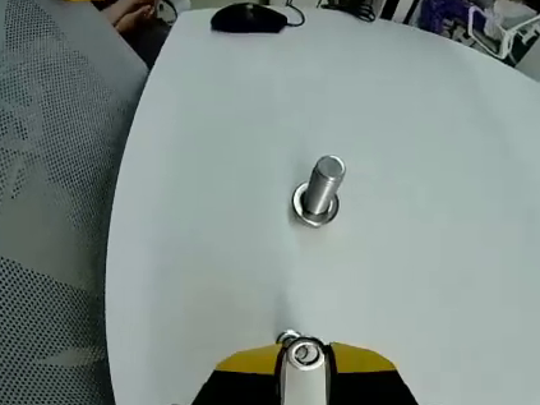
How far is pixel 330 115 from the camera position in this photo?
271mm

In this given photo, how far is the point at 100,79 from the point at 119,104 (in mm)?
42

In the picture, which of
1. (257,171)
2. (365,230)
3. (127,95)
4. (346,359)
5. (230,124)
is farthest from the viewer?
(127,95)

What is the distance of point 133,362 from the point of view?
0.161 meters

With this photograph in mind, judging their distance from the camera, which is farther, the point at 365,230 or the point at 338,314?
the point at 365,230

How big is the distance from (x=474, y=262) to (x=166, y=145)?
32.5 cm

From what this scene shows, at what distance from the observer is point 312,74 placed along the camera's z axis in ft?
0.989

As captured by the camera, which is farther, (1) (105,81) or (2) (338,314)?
(1) (105,81)

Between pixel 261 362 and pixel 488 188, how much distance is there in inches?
12.53

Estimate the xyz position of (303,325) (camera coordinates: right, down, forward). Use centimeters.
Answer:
(2.3, 8.9, 18.1)

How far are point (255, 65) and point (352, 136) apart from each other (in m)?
0.152

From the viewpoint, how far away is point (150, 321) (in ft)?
0.582

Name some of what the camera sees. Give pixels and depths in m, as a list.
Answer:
- thick metal stud (318, 188): 0.172 m
- black mouse (248, 17): 0.323 m
- small metal washer (305, 353): 0.113 m

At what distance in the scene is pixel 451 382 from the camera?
154 millimetres

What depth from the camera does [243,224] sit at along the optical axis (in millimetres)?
214

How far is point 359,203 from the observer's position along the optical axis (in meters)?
0.226

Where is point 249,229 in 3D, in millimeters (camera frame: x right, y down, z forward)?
(-16, 21, 212)

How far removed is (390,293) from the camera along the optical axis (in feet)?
0.630
